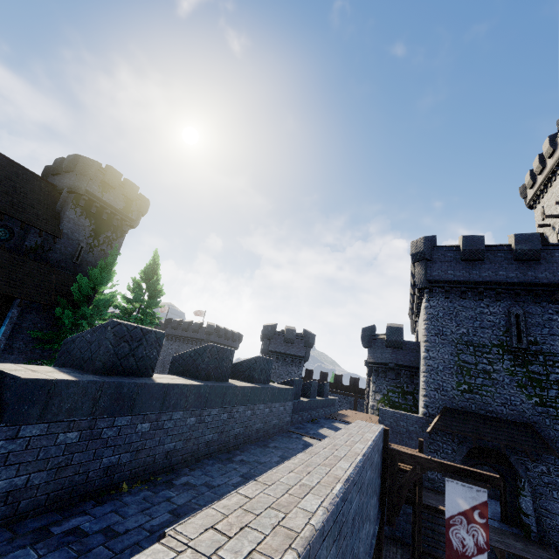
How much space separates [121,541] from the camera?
3.46m

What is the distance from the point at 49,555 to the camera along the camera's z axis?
121 inches

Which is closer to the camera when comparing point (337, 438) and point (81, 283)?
point (337, 438)

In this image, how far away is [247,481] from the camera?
5.89 m

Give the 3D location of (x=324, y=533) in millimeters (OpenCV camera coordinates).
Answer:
(445, 2509, 2764)

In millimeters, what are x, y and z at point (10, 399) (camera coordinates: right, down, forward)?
(-3276, 1460, 3398)

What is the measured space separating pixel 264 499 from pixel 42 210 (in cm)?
3127

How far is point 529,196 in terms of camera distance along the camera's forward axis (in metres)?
33.4

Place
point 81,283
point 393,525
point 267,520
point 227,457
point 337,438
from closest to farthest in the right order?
point 267,520 < point 337,438 < point 227,457 < point 393,525 < point 81,283

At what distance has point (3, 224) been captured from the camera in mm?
21875

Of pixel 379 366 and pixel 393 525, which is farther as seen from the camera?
pixel 379 366

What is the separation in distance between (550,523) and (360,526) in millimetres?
17709

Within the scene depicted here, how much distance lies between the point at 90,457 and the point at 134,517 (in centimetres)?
110

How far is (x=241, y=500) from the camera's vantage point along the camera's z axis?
283 cm

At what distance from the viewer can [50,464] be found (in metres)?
3.78

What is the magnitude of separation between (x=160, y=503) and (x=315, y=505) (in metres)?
2.95

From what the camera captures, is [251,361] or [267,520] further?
[251,361]

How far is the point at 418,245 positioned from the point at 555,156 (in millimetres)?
20020

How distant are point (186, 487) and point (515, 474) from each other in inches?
797

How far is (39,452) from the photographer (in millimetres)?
3662

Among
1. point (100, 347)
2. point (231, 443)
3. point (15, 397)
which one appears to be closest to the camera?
point (15, 397)

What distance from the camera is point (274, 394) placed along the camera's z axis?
1014 centimetres

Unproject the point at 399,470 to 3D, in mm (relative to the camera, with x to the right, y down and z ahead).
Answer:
(5583, 8871, 12992)
